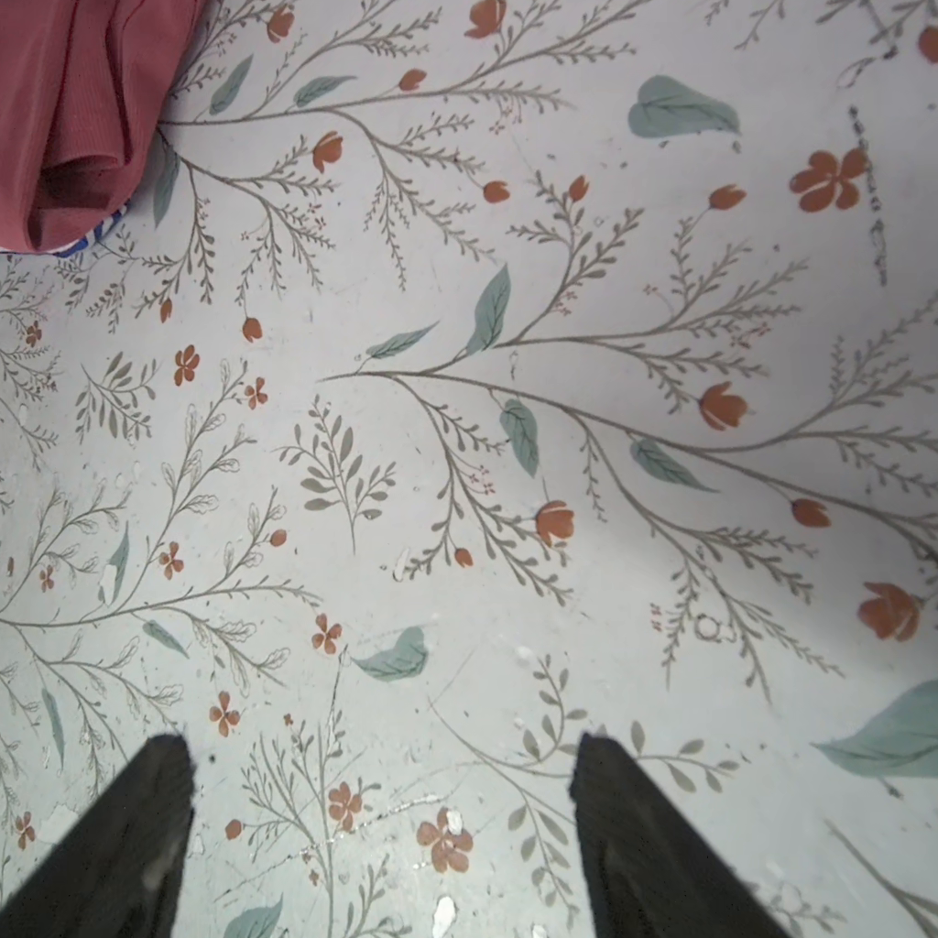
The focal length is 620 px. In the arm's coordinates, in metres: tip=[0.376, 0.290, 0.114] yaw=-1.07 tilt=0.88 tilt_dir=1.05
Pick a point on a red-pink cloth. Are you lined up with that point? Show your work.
Red-pink cloth: pixel (7, 83)
Spot straight below the gripper: (554, 690)
Offset right in the picture ≈ -0.210 m
Offset up in the picture ≈ 0.233 m
Picture right, in the arm's axes = (cos(yaw), sin(yaw)) = (cos(-1.07), sin(-1.07)) = (0.480, -0.877)
Picture up, in the arm's axes = (-sin(yaw), cos(yaw)) = (0.877, 0.480)
Move = offset right * picture right + offset up * picture up = -0.210 * (0.480, -0.877) + 0.233 * (0.877, 0.480) = (0.104, 0.296) m
Goal = tip + move = (0.376, 0.290) + (0.104, 0.296) = (0.480, 0.586) m
Distance to move = sqrt(0.104^2 + 0.296^2) = 0.314 m
Lined up (within 0.02 m)? 0.314 >= 0.02, so no
